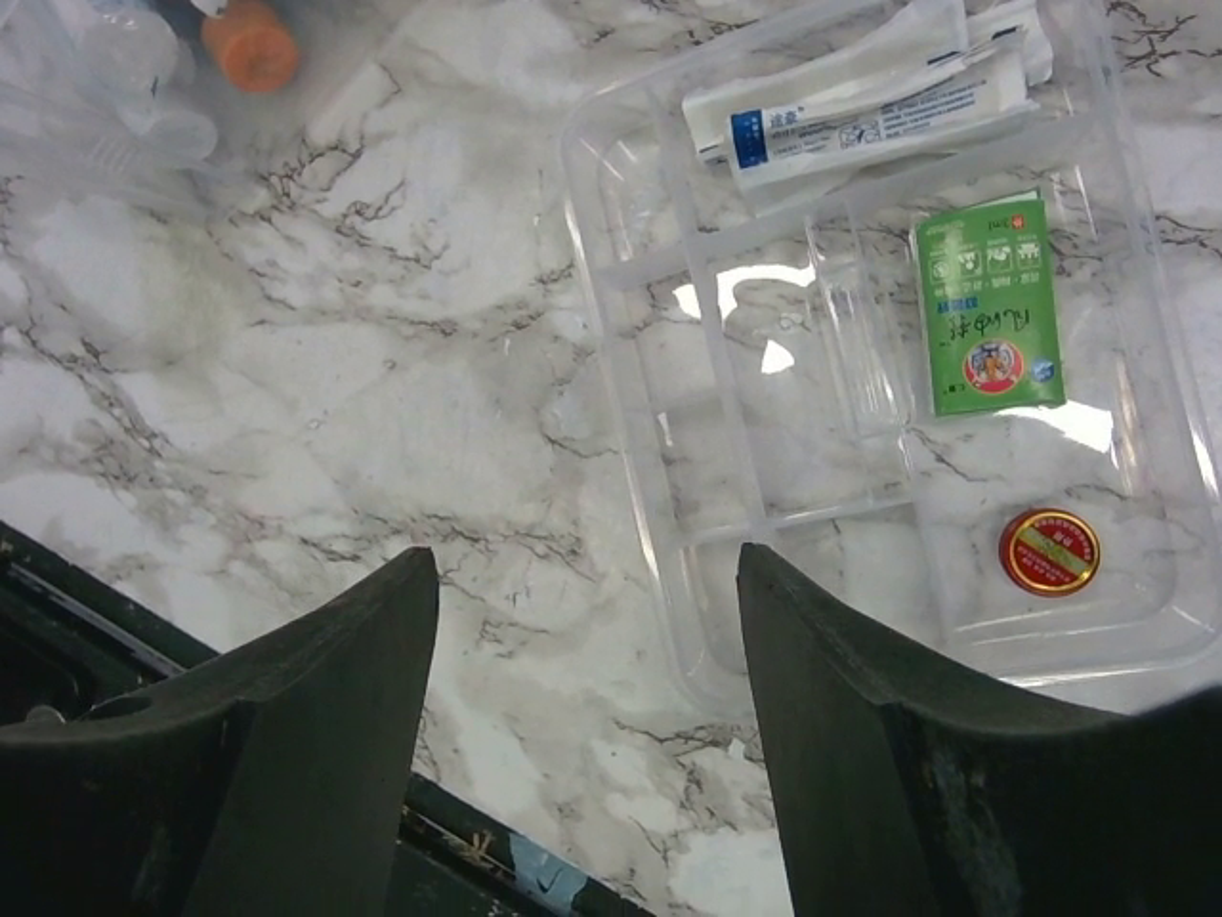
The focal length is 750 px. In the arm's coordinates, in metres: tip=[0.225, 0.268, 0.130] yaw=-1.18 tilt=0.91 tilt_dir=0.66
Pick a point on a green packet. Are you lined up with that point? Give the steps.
Green packet: at (982, 256)
Spot straight below the gripper: (706, 515)
Gap right in the picture ~ 0.084 m
Gap up in the picture ~ 0.076 m
Picture right, in the arm's axes = (cos(yaw), sin(yaw)) = (cos(-1.18), sin(-1.18)) = (0.381, -0.925)
Picture up, in the arm's axes = (-sin(yaw), cos(yaw)) = (0.925, 0.381)
Move = gap right * picture right + gap up * picture up = 0.084 * (0.381, -0.925) + 0.076 * (0.925, 0.381) = (0.102, -0.049) m
Goal = tip + move = (0.225, 0.268) + (0.102, -0.049) = (0.327, 0.219) m
Distance to move = sqrt(0.102**2 + (-0.049)**2) = 0.113 m
Lined up (within 0.02 m)? 0.113 >= 0.02, so no
